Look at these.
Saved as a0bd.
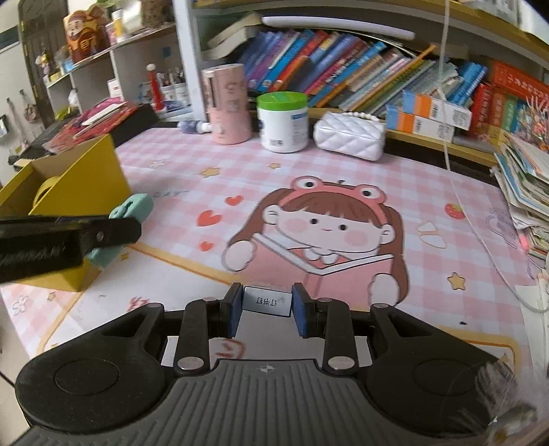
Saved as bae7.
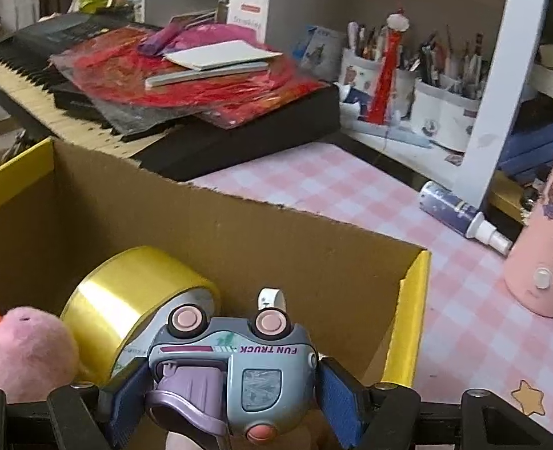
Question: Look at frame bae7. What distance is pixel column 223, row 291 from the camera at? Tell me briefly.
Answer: I'd estimate 25.2 centimetres.

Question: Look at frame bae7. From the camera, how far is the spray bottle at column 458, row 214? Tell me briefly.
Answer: Somewhere near 44.4 centimetres.

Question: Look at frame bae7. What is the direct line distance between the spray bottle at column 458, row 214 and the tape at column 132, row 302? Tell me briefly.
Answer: My estimate is 37.1 centimetres.

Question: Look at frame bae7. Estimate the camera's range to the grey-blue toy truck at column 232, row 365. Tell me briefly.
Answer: The depth is 12.4 centimetres.

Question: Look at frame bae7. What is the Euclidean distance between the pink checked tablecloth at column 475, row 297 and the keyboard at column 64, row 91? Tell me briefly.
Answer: ~55.7 centimetres

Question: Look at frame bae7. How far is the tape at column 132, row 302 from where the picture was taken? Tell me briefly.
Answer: Somewhere near 19.7 centimetres.

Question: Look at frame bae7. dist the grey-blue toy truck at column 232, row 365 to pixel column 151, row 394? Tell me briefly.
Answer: Around 2.7 centimetres, point to point.

